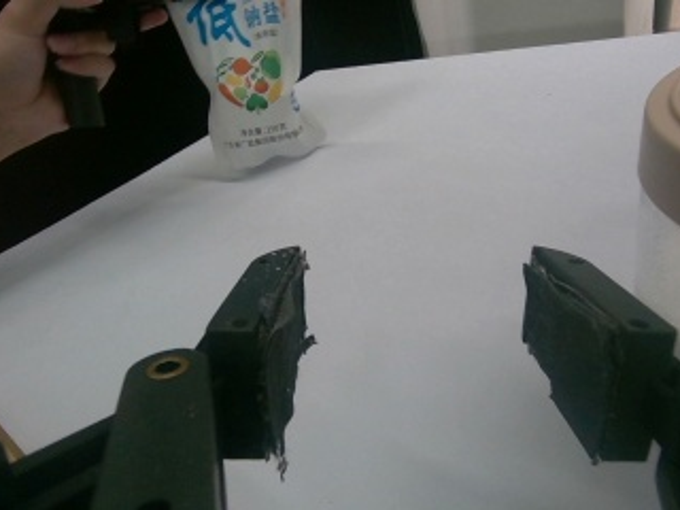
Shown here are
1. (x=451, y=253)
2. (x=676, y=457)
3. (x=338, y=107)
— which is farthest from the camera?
(x=338, y=107)

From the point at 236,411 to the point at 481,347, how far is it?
124mm

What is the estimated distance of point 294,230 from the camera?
0.292m

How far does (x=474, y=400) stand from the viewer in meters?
0.158

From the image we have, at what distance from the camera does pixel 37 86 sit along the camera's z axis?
1.108 feet

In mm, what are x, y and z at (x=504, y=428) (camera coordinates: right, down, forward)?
(54, 56, 147)

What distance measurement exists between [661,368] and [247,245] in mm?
253

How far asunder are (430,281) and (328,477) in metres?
0.098

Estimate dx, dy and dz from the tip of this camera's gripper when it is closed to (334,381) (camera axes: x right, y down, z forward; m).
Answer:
(-0.019, 0.044, 0.074)

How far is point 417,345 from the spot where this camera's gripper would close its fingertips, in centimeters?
8.2

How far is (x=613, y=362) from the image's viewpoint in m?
0.068

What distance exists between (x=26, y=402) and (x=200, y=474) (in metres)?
0.234

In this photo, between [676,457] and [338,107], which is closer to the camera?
[676,457]

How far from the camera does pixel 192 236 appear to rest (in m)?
0.326

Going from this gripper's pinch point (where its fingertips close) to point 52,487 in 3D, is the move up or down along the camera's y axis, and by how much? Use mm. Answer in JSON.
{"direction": "down", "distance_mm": 24}

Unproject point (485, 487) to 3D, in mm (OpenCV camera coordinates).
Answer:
(43, 69, 134)

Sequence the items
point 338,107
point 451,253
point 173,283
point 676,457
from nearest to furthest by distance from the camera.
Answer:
point 676,457, point 451,253, point 173,283, point 338,107

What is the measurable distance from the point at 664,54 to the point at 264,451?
0.417m

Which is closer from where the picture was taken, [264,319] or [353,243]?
[264,319]

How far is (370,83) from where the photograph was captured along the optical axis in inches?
19.46

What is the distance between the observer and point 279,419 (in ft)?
0.260

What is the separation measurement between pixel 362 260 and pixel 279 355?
16.6cm

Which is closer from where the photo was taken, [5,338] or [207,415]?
[207,415]

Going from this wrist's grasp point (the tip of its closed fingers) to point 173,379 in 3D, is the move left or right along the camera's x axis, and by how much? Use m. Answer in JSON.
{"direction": "left", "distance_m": 0.041}

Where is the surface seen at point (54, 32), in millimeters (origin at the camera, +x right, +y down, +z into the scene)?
(-191, -149, 324)

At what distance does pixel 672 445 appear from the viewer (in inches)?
2.41

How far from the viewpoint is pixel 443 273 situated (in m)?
0.217
